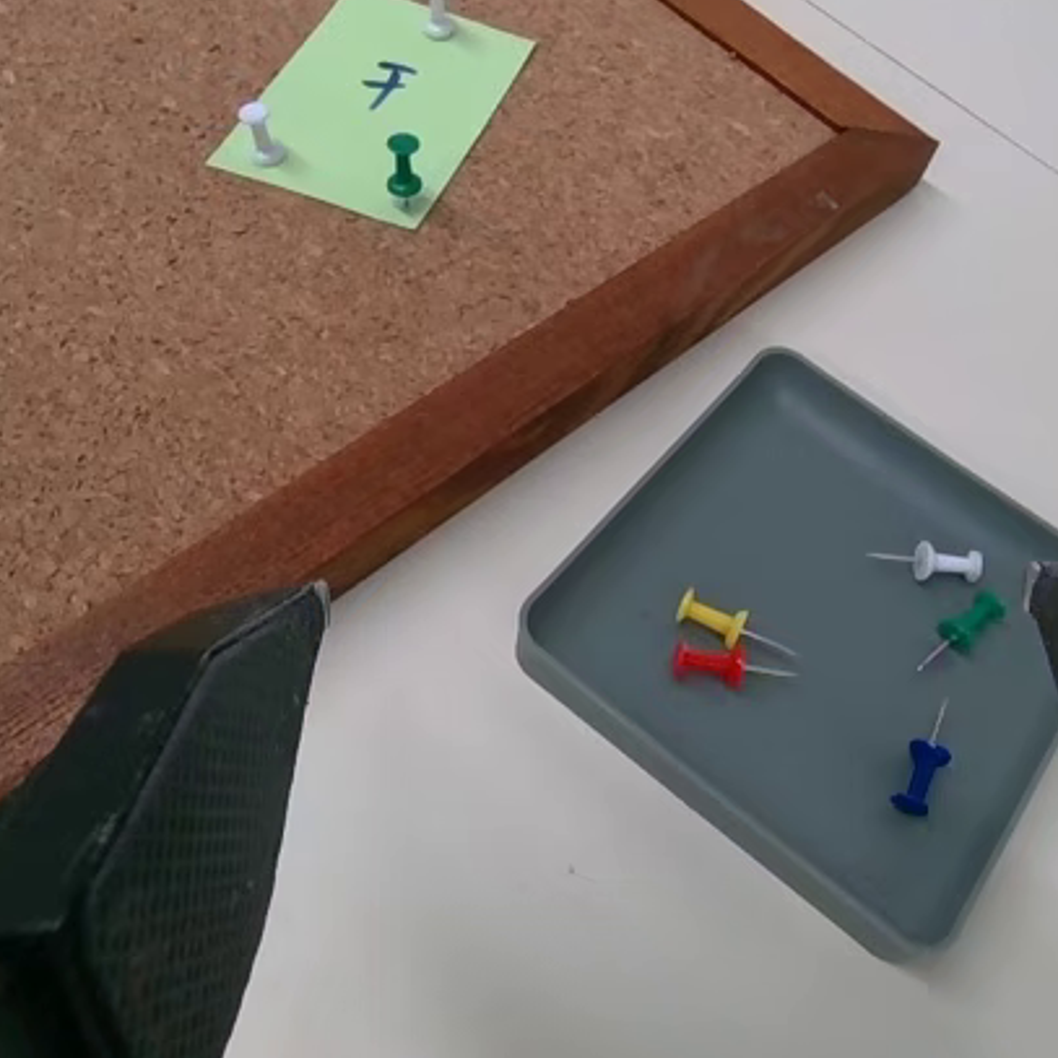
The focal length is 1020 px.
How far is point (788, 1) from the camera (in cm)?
30.4
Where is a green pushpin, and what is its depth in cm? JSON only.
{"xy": [955, 630], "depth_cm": 20.3}
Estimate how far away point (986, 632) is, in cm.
20.7
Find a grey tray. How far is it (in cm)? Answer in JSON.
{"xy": [794, 479], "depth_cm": 21.6}
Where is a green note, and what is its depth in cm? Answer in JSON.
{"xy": [339, 97], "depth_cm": 24.2}
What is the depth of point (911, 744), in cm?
18.9
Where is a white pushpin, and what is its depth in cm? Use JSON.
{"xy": [926, 562], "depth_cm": 20.9}
